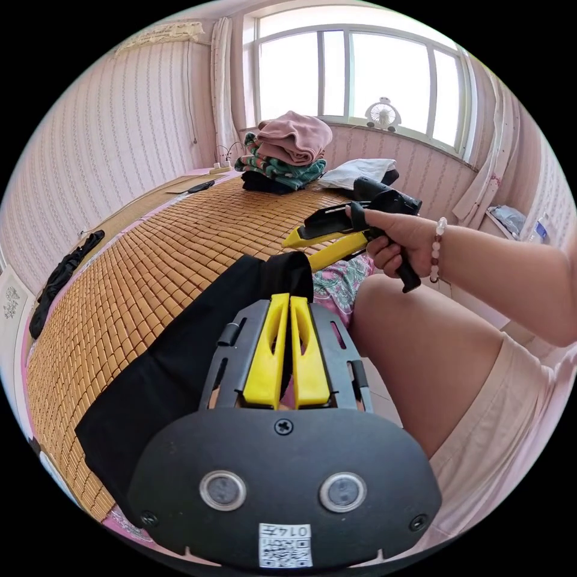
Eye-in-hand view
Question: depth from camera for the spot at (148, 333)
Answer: Around 25.8 cm.

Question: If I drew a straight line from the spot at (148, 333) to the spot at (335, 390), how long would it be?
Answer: It's about 35.5 cm.

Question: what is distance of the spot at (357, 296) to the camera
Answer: That's 33.7 cm.

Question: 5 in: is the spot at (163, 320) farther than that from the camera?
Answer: Yes.

